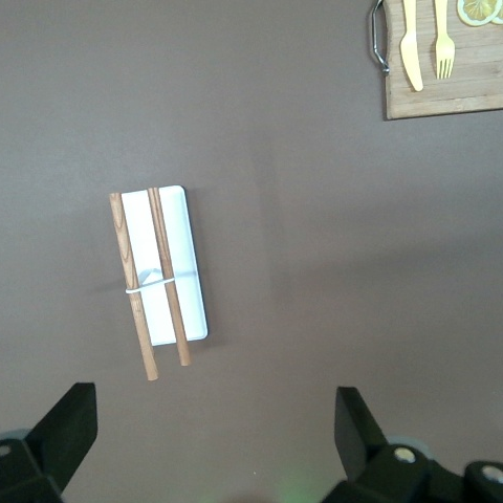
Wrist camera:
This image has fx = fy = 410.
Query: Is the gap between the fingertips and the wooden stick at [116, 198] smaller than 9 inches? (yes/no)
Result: no
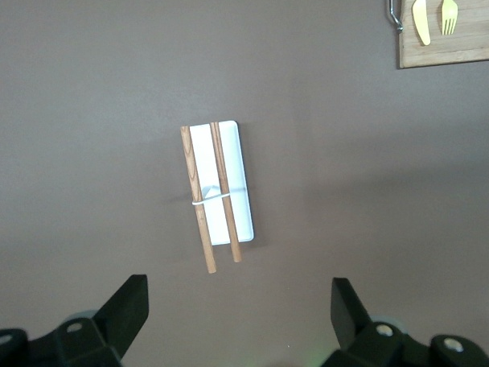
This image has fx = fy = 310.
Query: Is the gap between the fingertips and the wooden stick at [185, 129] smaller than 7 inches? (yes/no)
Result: no
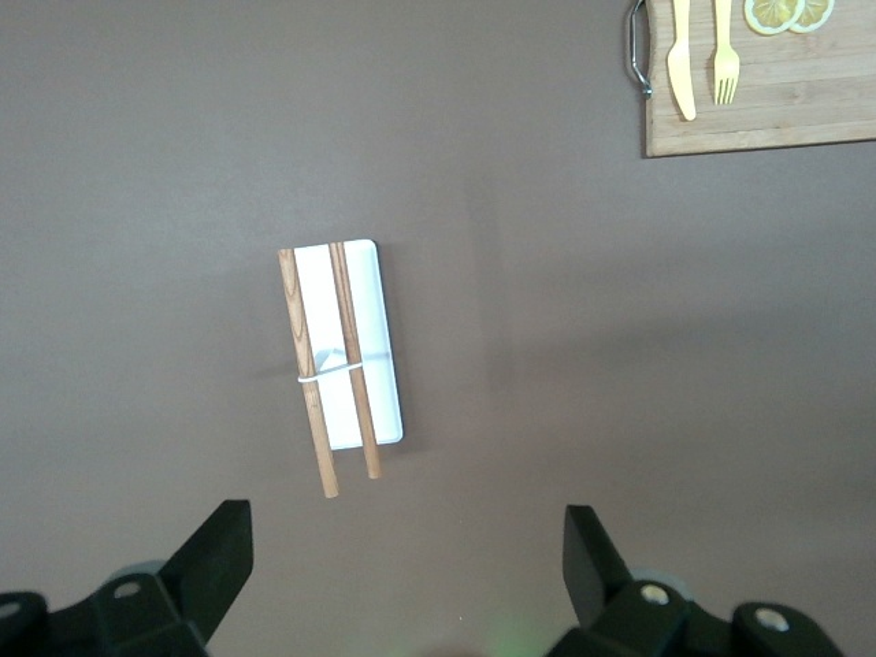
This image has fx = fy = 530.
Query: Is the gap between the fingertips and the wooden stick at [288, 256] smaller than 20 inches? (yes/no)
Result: yes
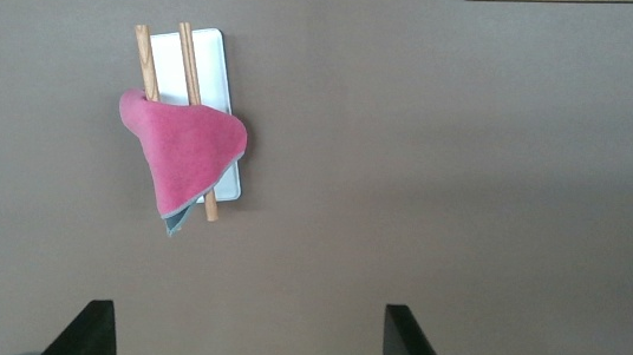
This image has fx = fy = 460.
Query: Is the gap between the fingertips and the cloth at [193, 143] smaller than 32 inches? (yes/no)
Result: yes
